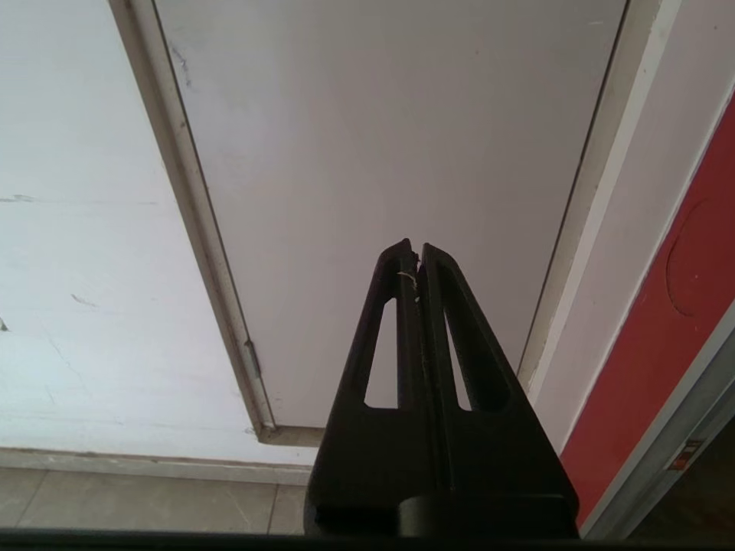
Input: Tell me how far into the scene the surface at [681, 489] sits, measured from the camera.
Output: roughly 74.5 cm
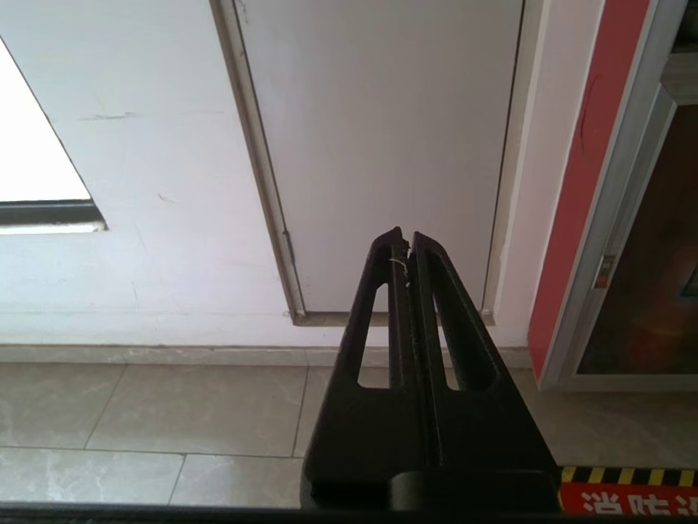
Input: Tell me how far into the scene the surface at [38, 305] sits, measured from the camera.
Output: roughly 140.4 cm
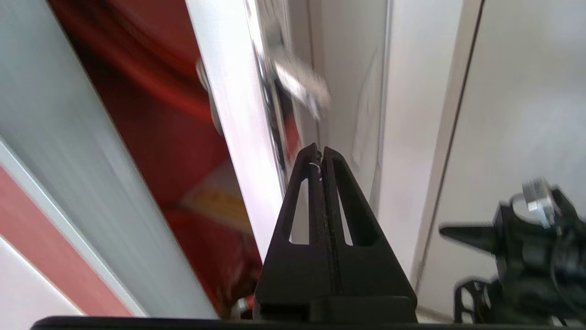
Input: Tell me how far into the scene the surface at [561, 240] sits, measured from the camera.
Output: roughly 34.8 cm
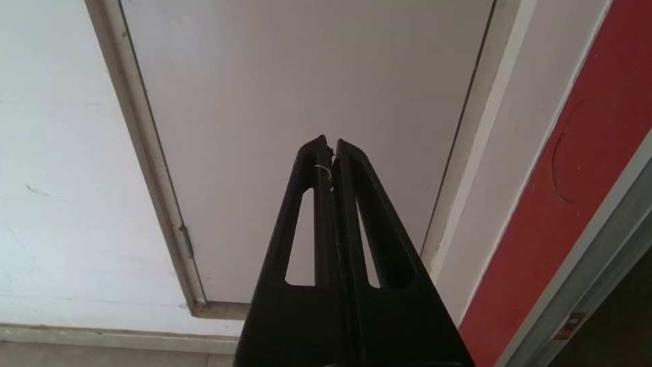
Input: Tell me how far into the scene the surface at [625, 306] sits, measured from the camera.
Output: roughly 68.4 cm
